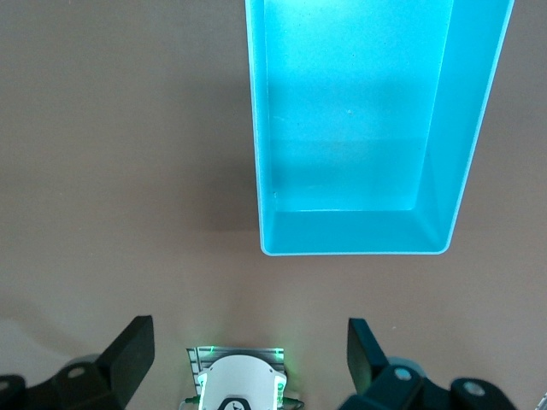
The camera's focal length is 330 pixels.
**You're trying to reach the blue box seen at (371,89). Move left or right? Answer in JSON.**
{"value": "right"}

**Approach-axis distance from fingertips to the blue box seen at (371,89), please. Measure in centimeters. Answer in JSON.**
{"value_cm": 28.1}

